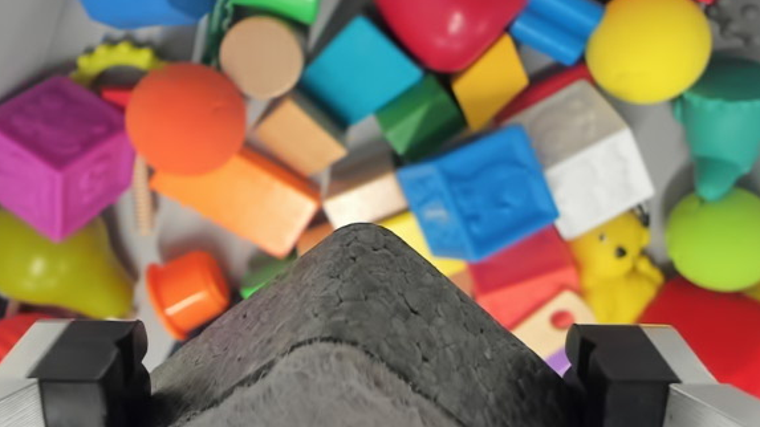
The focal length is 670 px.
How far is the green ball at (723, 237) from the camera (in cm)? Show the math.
Real span ≈ 5.3 cm
Endpoints: (720, 199), (729, 290)
Apparent span = √((729 − 720)² + (290 − 199)²) = 91 px
Distance from the camera = focal length × real span / apparent span = 670 × 5.3 / 91 = 39.0 cm
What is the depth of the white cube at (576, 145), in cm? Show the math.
Real span ≈ 7.7 cm
Endpoints: (549, 94), (613, 216)
Apparent span = √((613 − 549)² + (216 − 94)²) = 138 px
Distance from the camera = focal length × real span / apparent span = 670 × 7.7 / 138 = 37.4 cm
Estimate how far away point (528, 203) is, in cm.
34.1
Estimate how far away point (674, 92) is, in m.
0.35
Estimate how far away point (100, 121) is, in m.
0.36
